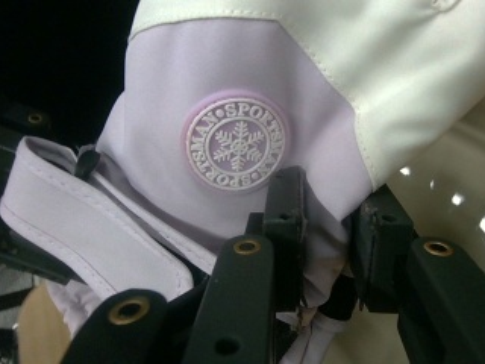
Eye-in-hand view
The round snowflake badge is approximately 3 cm in width.
